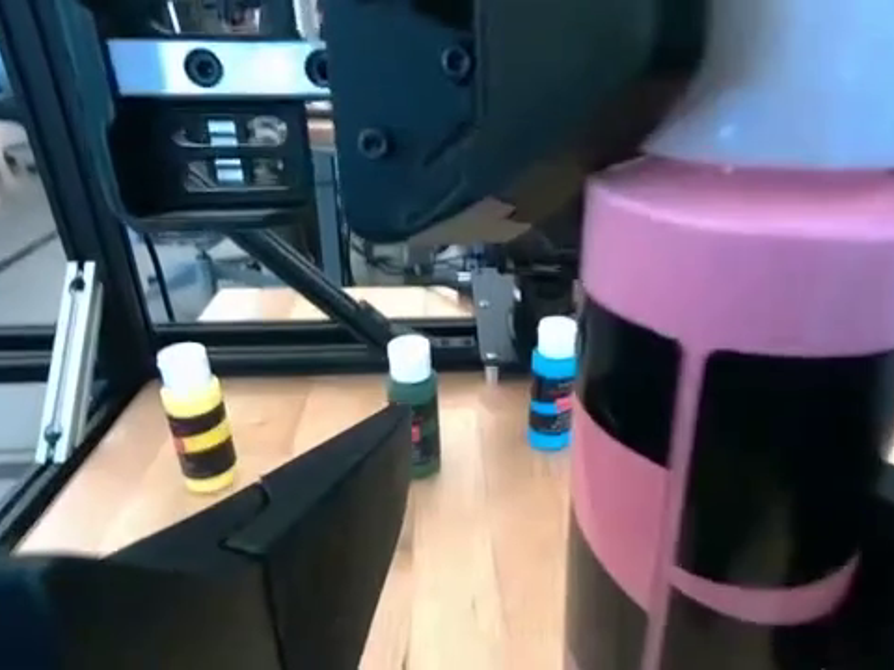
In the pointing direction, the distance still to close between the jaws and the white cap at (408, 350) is 26.5 cm.
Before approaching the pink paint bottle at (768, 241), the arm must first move 0.8 cm to the right and 4.6 cm up.
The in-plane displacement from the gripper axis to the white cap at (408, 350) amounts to 8.8 cm to the left and 9.4 cm down.
